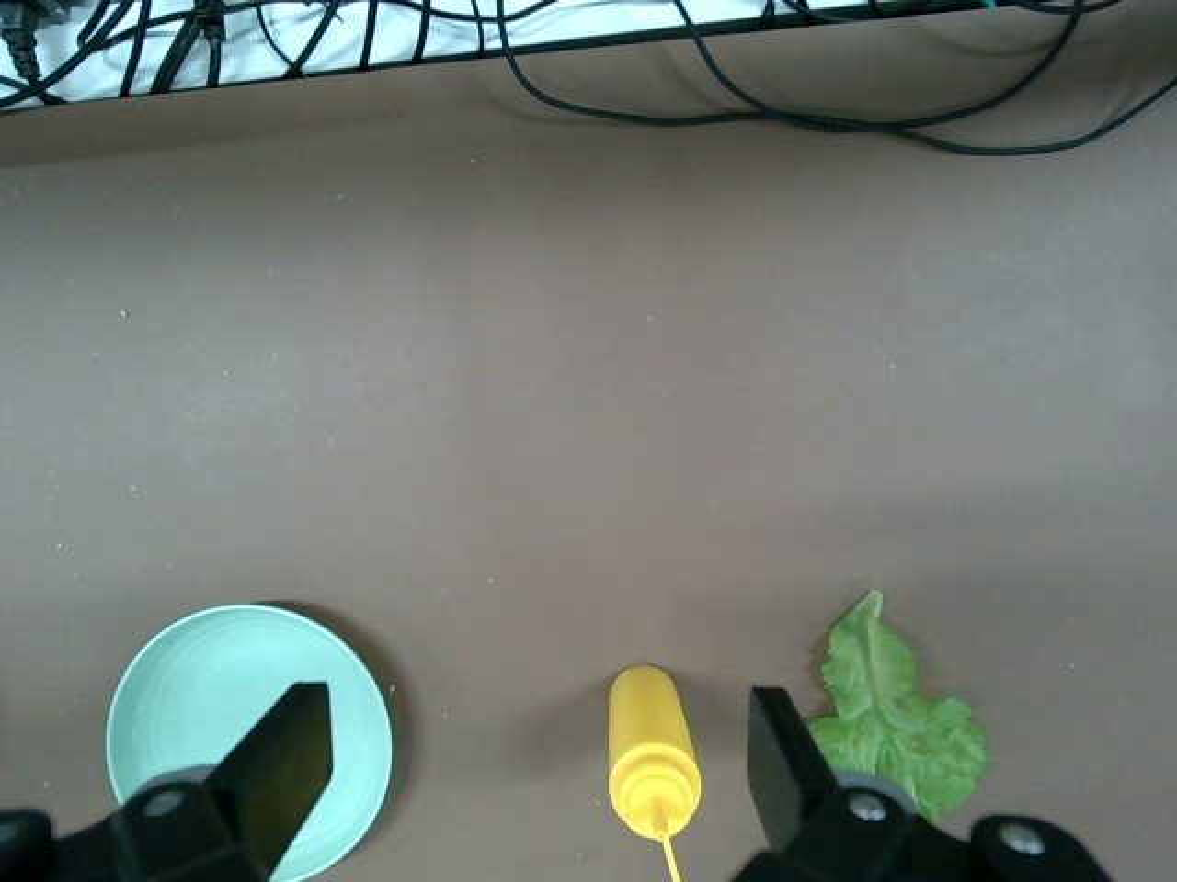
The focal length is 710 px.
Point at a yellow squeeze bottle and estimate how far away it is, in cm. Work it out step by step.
Position in the image: (655, 781)
Edge pixels: (611, 773), (699, 773)
Size in pixels = 699 - 611 = 88 px
Actual size ≈ 4.6 cm
Distance from the camera = focal length · actual size / size in pixels = 710 · 4.6 / 88 = 37.1 cm
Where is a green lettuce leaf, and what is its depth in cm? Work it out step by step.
Position in the image: (892, 734)
Edge pixels: (830, 647), (955, 806)
Size in pixels = √((955 - 830)² + (806 - 647)²) = 202 px
Actual size ≈ 13.9 cm
Distance from the camera = focal length · actual size / size in pixels = 710 · 13.9 / 202 = 48.9 cm
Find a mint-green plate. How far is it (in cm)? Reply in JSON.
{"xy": [197, 688], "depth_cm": 50.4}
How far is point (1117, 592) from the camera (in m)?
0.492
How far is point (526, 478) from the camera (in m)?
0.501
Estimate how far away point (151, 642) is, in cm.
48.4
